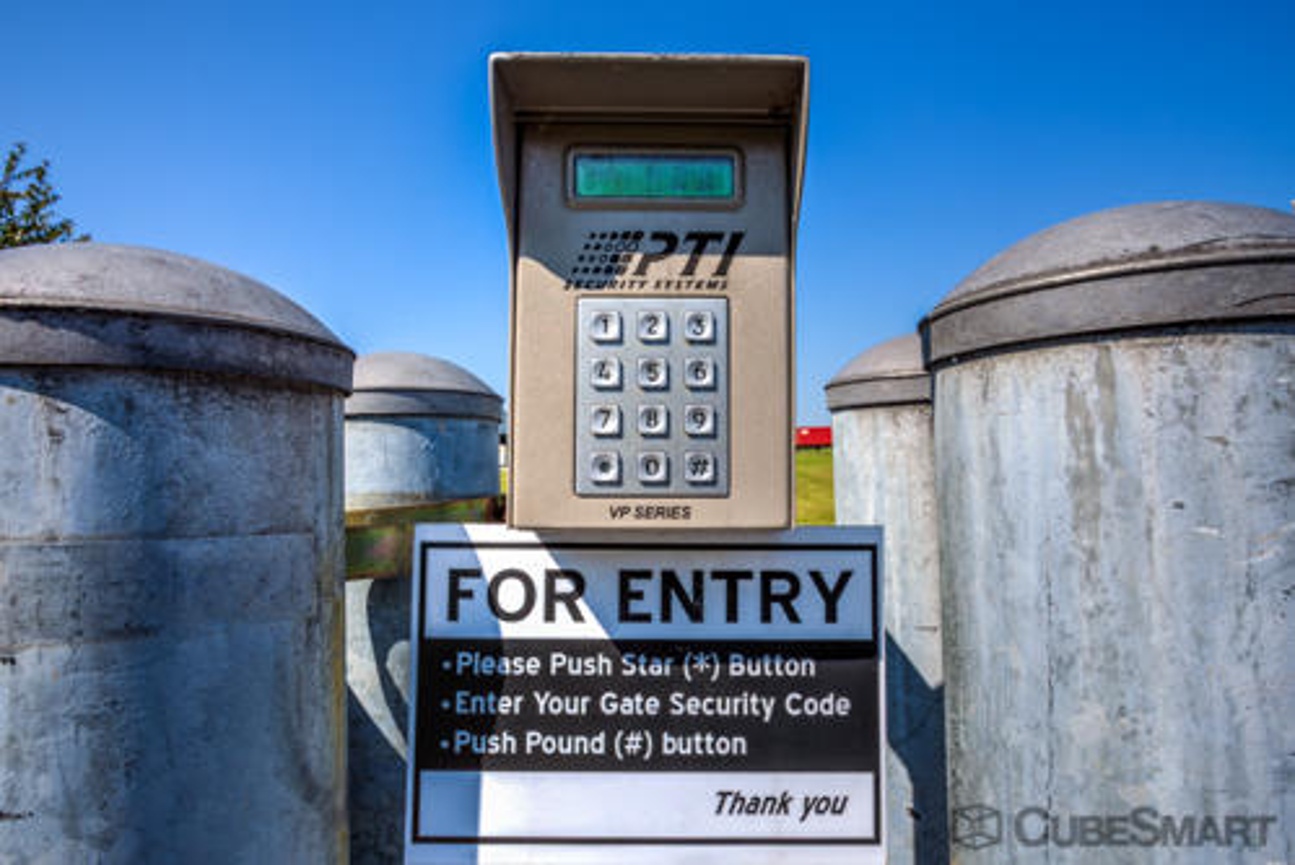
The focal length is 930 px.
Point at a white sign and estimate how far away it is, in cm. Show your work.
Position in the image: (644, 697)
Edges: (411, 702), (878, 697)
Span in pixels = √((878 - 411)² + (702 - 697)²) = 467 px
Physical span ≈ 21.6 cm
Depth = focal length × physical span / span in pixels = 930 × 21.6 / 467 = 43.0 cm
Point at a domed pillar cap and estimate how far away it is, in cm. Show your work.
Position in the image: (419, 388)
Edges: (356, 380), (502, 401)
Span in pixels = √((502 - 356)² + (401 - 380)²) = 148 px
Physical span ≈ 16.7 cm
Depth = focal length × physical span / span in pixels = 930 × 16.7 / 148 = 104.9 cm
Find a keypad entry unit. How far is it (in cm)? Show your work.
Position in the image: (652, 289)
Edges: (647, 55), (657, 528)
Span in pixels = √((657 - 647)² + (528 - 55)²) = 473 px
Physical span ≈ 20.5 cm
Depth = focal length × physical span / span in pixels = 930 × 20.5 / 473 = 40.3 cm
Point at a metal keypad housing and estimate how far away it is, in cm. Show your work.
Position in the image: (652, 396)
Edges: (652, 300), (652, 494)
Span in pixels = 494 - 300 = 194 px
Physical span ≈ 8.4 cm
Depth = focal length × physical span / span in pixels = 930 × 8.4 / 194 = 40.3 cm
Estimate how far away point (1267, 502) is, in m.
0.398
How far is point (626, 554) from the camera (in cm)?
43.6
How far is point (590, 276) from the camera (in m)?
0.405
